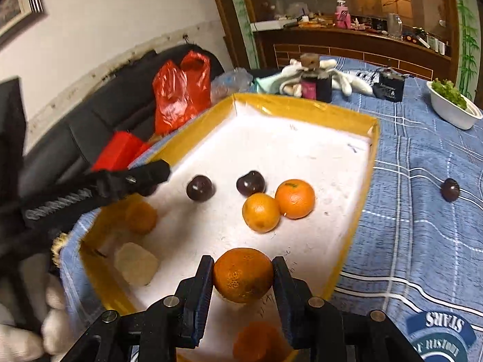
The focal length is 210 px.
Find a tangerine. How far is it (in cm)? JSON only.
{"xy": [243, 280], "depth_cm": 10.0}
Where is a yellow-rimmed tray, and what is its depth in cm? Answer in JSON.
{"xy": [324, 222], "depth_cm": 18.1}
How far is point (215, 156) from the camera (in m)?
0.273
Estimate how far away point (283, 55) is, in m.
1.048
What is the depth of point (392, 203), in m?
0.174
